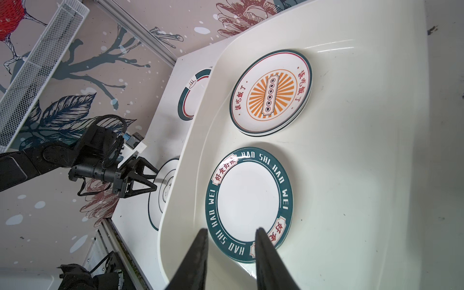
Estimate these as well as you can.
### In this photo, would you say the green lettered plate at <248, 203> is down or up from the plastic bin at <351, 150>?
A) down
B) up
A

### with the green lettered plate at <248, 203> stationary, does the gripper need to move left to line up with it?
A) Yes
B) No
B

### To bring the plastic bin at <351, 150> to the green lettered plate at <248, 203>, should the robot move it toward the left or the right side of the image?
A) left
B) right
A

